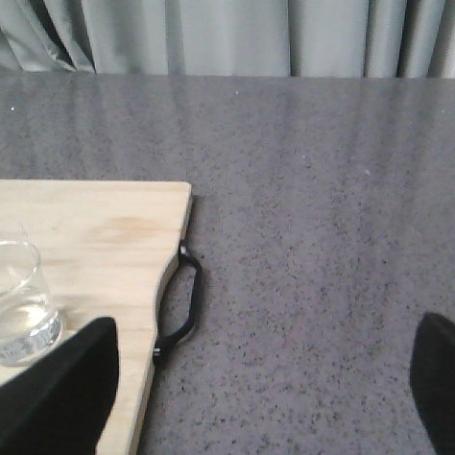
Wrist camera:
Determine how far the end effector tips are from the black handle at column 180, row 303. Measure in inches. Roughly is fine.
The black handle at column 180, row 303 sits 9 inches from the gripper's fingertips.
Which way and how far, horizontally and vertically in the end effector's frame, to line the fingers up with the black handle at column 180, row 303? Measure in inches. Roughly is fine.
The sideways and vertical offset from the gripper's axis to the black handle at column 180, row 303 is 3 inches left and 4 inches down.
